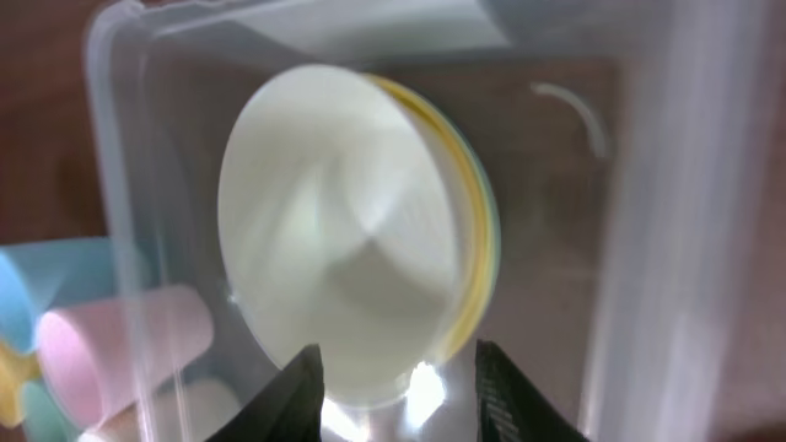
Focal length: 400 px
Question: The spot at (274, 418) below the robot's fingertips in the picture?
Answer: yes

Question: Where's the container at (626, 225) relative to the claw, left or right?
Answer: right

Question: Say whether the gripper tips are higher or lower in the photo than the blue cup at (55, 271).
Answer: lower

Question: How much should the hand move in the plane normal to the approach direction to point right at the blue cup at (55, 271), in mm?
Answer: left: 228 millimetres; down: 73 millimetres

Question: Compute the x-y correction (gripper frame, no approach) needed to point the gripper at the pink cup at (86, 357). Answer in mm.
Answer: left: 178 millimetres; down: 98 millimetres

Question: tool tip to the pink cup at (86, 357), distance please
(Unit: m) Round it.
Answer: 0.23 metres

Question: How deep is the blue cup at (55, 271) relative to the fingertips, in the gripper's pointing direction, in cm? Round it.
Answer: 16 centimetres

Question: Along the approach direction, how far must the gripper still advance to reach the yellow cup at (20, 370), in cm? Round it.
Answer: 15 centimetres

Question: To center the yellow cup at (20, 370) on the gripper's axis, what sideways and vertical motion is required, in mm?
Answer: left: 279 millimetres; down: 156 millimetres

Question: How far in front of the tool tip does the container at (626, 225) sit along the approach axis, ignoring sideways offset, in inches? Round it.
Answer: 3 inches

